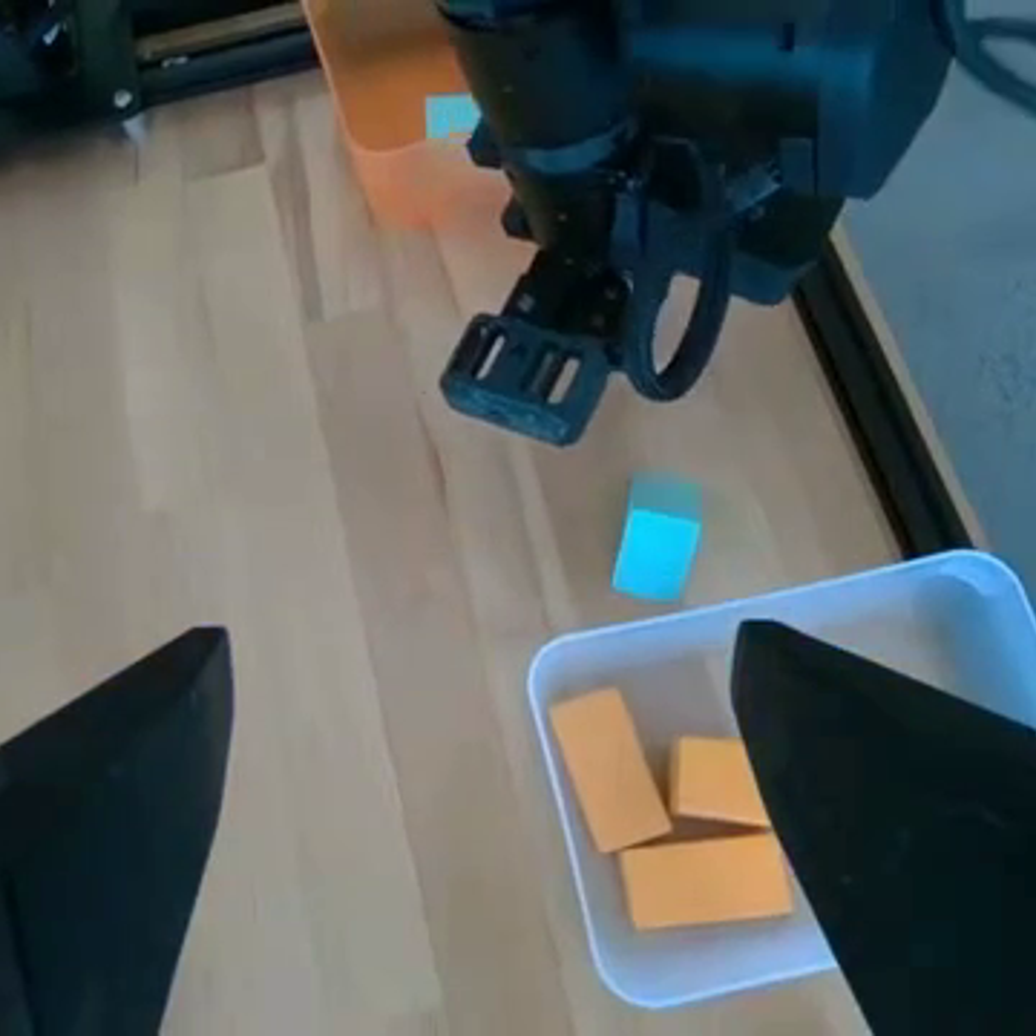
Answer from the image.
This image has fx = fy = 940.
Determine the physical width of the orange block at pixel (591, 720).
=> 2.9 cm, roughly.
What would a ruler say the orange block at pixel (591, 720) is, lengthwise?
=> It measures roughly 6.0 cm.
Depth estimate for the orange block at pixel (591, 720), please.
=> 39.0 cm from the camera.
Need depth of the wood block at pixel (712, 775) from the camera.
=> Estimated at 36.9 cm.
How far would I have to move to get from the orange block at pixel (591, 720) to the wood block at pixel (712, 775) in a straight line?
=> Just about 5.2 cm.
